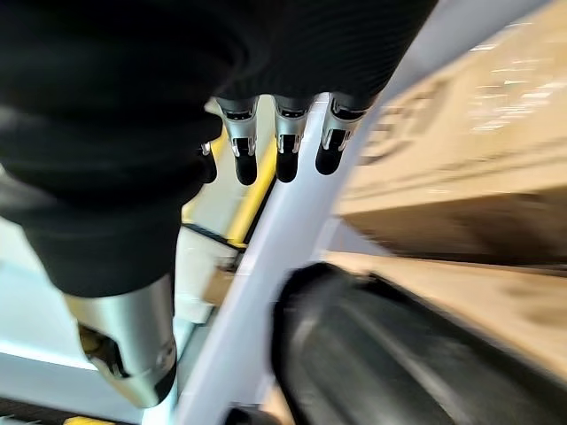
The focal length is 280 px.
Range to the spot at [415, 395]? Round it.
Somewhere near 15 centimetres.

Using depth, how far is the spot at [171, 352] from the spot at [116, 343]? Round it.
It's about 2 centimetres.

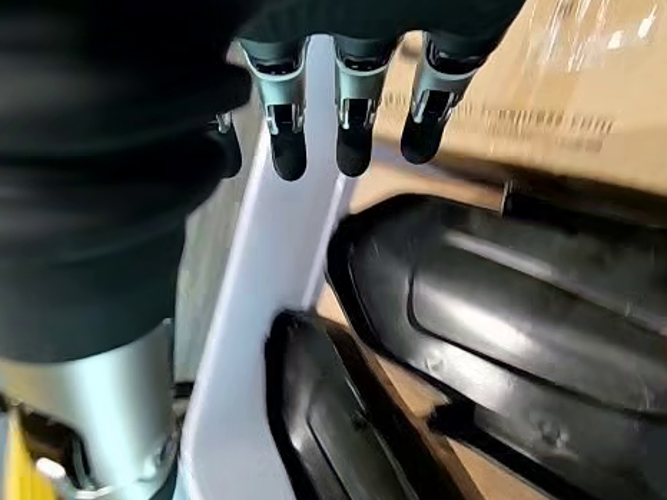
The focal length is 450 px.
Range to the spot at [143, 108]? Round it.
Somewhere near 5 centimetres.

Using depth, how far is the spot at [567, 390] from the spot at [55, 378]? Round it.
It's about 26 centimetres.

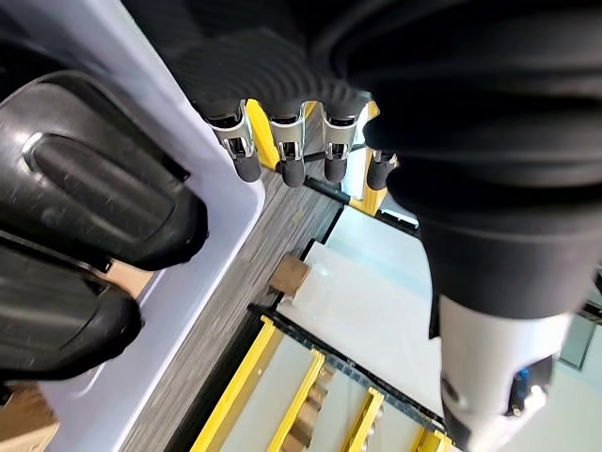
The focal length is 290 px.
Range to the spot at [45, 363]? Round it.
Somewhere near 31 centimetres.

Using depth, how far is the spot at [192, 211] from the spot at [154, 199]? Round it.
It's about 5 centimetres.

